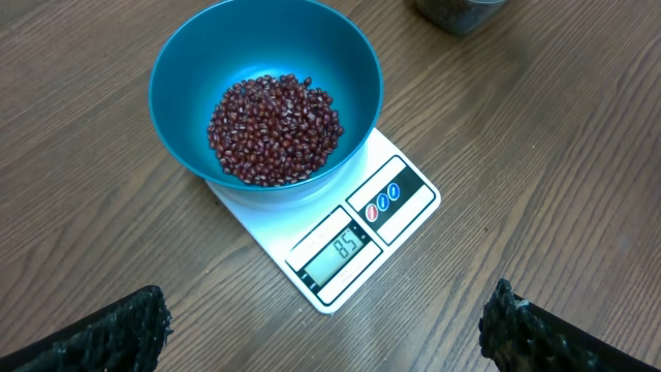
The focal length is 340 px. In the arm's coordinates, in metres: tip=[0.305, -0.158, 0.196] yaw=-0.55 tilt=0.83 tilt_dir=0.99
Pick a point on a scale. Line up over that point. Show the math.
Scale: pixel (332, 226)
Going straight down, the gripper lands at: (321, 313)
Gap right in the picture ≈ 0.007 m
Gap up in the picture ≈ 0.070 m
Picture right, in the arm's axes = (cos(yaw), sin(yaw)) = (cos(-0.55), sin(-0.55)) = (0.853, -0.523)
Picture up, in the arm's axes = (-sin(yaw), cos(yaw)) = (0.523, 0.853)
Move = gap right × picture right + gap up × picture up = 0.007 × (0.853, -0.523) + 0.070 × (0.523, 0.853) = (0.043, 0.056) m
Target = tip + move = (0.305, -0.158) + (0.043, 0.056) = (0.348, -0.102) m
Length of the move = √(0.043² + 0.056²) = 0.071 m
Already lined up (within 0.02 m)? 0.071 ≥ 0.02, so no
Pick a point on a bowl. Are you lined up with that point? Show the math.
Bowl: pixel (249, 39)
Going straight down, the gripper lands at: (321, 313)
Gap right in the picture ≈ -0.068 m
Gap up in the picture ≈ 0.220 m
Picture right, in the arm's axes = (cos(yaw), sin(yaw)) = (cos(-0.55), sin(-0.55)) = (0.853, -0.523)
Picture up, in the arm's axes = (-sin(yaw), cos(yaw)) = (0.523, 0.853)
Move = gap right × picture right + gap up × picture up = -0.068 × (0.853, -0.523) + 0.220 × (0.523, 0.853) = (0.057, 0.223) m
Target = tip + move = (0.305, -0.158) + (0.057, 0.223) = (0.362, 0.065) m
Length of the move = √(0.057² + 0.223²) = 0.230 m
Lined up (within 0.02 m)? 0.230 ≥ 0.02, so no
